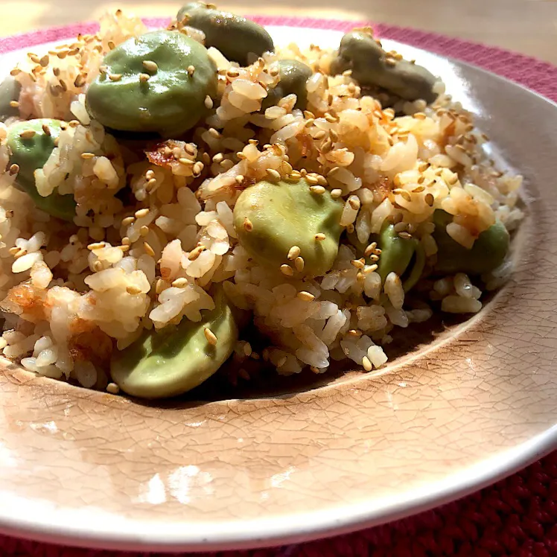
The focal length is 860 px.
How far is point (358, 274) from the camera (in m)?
0.164
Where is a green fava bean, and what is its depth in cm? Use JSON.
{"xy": [156, 91], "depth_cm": 15.9}
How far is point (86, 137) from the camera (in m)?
0.161
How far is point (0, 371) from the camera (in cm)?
15.0
